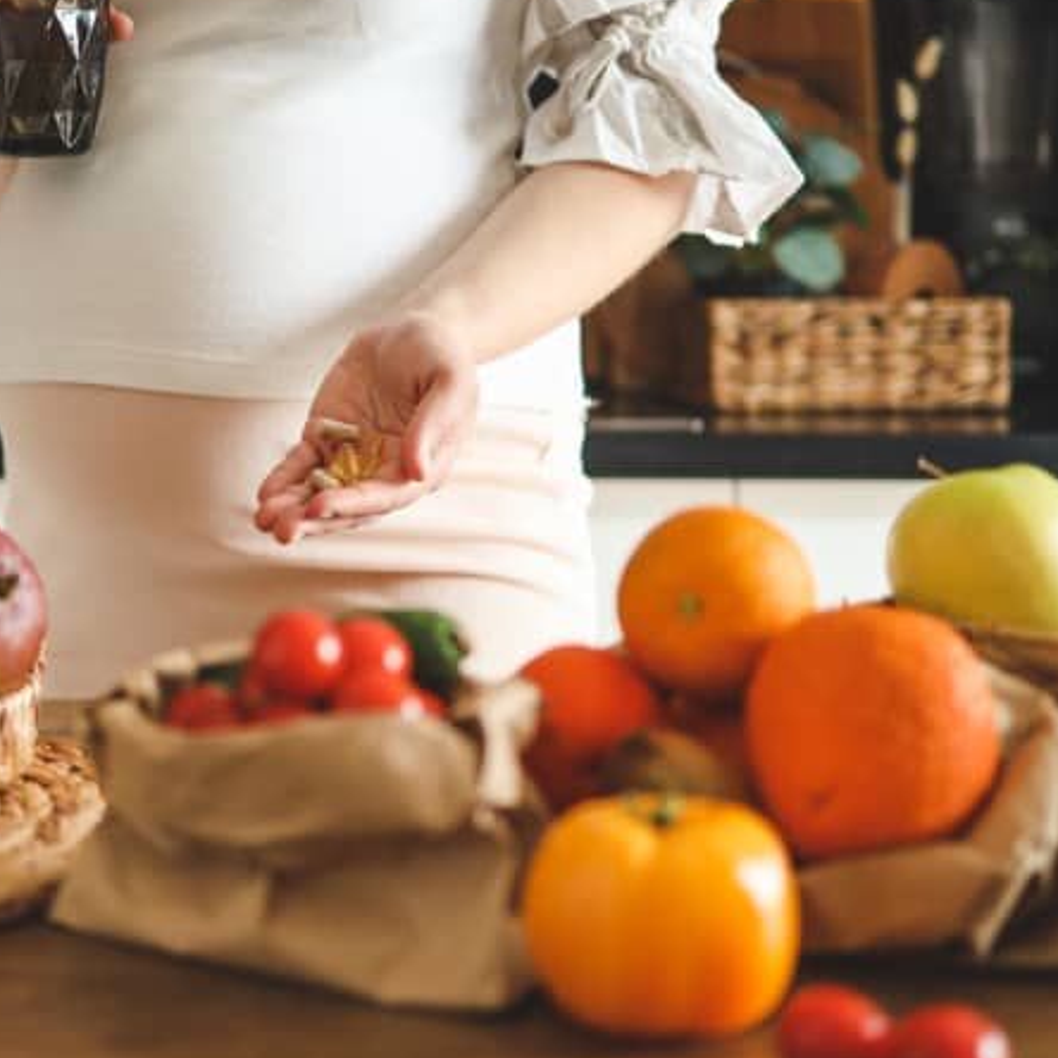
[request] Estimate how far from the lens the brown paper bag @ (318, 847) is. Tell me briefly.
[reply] 1.17 metres, roughly.
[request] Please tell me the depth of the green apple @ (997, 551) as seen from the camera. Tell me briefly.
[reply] It's about 1.31 metres away.
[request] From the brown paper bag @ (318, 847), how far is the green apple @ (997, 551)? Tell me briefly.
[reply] Best guess: 0.30 metres.
